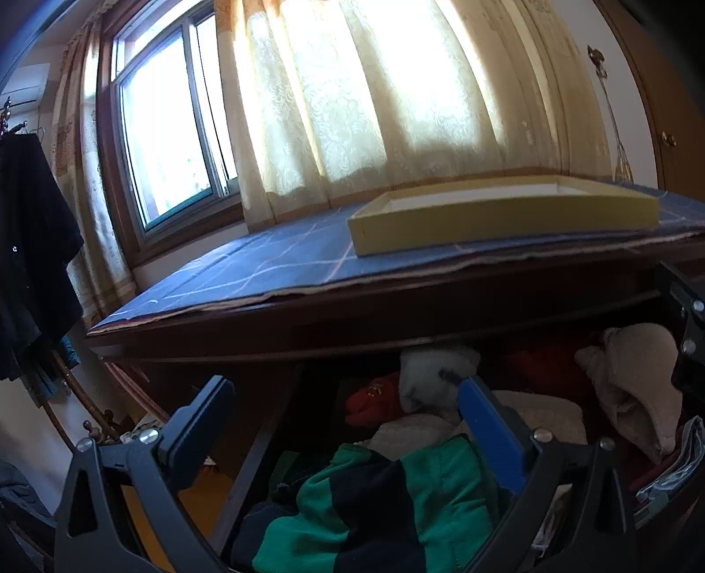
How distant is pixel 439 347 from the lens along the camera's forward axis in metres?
0.181

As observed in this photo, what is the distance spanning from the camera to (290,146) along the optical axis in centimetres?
62.6

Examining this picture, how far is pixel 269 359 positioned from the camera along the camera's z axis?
0.212 m

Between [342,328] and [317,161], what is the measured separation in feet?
2.011

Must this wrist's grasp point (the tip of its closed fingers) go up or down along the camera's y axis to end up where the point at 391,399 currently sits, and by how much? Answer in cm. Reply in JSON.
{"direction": "down", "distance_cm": 4.4}

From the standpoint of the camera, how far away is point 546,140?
1.565ft

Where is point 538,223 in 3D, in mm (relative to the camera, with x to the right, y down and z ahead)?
(141, -57, 153)

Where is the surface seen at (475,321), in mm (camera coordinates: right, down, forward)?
(85, 13, 160)

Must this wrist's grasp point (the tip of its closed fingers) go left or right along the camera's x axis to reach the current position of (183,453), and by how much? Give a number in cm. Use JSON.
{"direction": "left", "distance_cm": 4.9}

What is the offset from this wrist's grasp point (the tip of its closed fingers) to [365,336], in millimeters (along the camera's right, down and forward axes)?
(14, -11, 50)

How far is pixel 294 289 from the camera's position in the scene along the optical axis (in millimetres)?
175

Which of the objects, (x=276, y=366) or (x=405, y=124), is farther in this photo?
(x=405, y=124)

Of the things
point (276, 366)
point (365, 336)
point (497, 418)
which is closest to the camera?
point (497, 418)

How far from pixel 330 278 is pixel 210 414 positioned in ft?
0.373

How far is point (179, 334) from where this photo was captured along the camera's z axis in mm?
211

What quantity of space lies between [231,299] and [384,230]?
4.98 inches

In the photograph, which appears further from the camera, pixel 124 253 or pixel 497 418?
pixel 124 253

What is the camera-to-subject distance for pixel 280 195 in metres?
0.715

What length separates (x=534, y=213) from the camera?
0.152 metres

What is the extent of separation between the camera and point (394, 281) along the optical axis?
0.517ft

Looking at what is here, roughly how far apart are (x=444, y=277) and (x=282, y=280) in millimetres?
116

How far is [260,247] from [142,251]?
97.4cm

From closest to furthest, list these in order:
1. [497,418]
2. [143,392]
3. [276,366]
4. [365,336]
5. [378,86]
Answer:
1. [497,418]
2. [365,336]
3. [276,366]
4. [143,392]
5. [378,86]

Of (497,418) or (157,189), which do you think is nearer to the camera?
(497,418)

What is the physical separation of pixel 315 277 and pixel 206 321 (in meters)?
0.095

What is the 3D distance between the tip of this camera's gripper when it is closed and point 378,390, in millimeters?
91

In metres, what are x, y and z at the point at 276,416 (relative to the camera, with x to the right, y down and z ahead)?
(-0.048, 0.081, 0.173)
